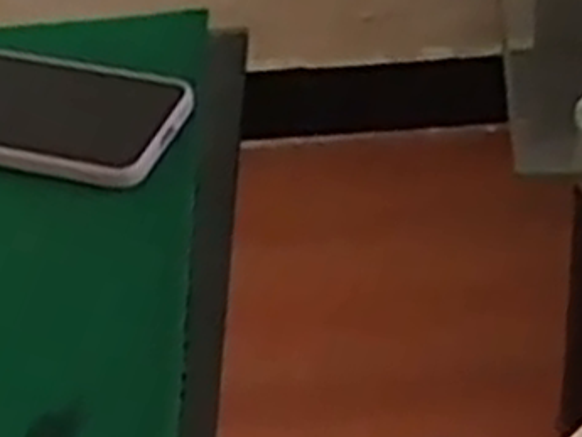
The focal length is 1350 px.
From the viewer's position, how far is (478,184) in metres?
1.74

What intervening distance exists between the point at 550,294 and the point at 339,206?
305mm

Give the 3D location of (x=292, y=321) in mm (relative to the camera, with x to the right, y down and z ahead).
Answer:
(2, 126, 1658)

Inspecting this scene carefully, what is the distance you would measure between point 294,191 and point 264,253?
10.2 centimetres

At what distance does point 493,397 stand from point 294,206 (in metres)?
0.41

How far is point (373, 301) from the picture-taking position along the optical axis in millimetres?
1673

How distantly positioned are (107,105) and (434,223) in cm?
107.8

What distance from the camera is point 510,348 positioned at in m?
1.60

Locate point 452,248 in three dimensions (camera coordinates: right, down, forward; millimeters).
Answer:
(206, 39, 1711)

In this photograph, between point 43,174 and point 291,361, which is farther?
point 291,361

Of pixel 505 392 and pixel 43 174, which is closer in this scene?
pixel 43 174

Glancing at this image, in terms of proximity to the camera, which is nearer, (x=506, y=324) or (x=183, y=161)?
(x=183, y=161)

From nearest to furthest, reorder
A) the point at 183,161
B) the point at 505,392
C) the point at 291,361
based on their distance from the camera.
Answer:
the point at 183,161 < the point at 505,392 < the point at 291,361

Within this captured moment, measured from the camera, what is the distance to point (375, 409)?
1555 millimetres

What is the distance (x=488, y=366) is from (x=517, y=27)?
423 millimetres

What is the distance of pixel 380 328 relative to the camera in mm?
1655

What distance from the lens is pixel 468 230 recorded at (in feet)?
5.64

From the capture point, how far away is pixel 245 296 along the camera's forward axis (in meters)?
1.65

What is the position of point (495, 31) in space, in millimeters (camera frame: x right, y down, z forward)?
(260, -239, 1699)

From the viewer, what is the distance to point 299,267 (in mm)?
1703

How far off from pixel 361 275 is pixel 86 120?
1028 mm

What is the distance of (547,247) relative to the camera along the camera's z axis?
164.7 cm

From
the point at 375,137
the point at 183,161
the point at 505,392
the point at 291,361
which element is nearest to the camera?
the point at 183,161
